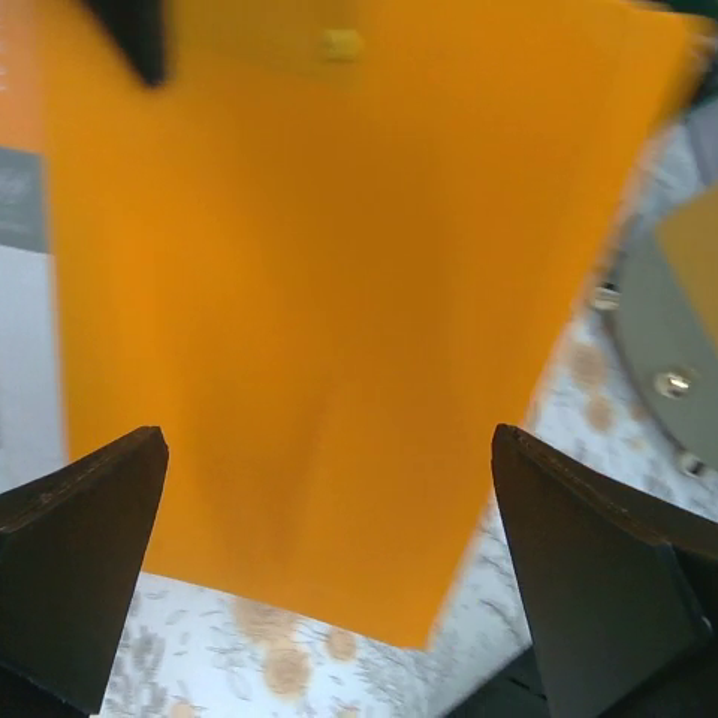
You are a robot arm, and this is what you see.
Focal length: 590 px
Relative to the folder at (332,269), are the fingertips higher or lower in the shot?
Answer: Lower.
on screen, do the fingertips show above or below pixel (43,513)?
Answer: Above.
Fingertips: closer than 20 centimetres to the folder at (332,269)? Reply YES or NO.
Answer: YES.
